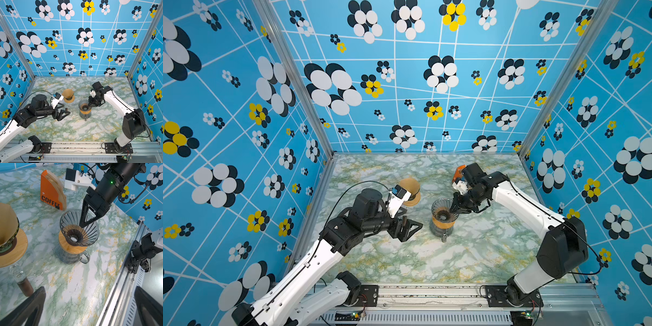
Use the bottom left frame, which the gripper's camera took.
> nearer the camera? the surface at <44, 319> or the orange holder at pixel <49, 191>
The surface at <44, 319>
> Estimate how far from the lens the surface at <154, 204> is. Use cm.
54.6 cm
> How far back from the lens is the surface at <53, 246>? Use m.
0.379 m
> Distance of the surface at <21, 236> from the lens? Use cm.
23.6 cm
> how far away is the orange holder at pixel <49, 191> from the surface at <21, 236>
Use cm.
25.9 cm
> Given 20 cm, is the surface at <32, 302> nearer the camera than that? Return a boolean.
True
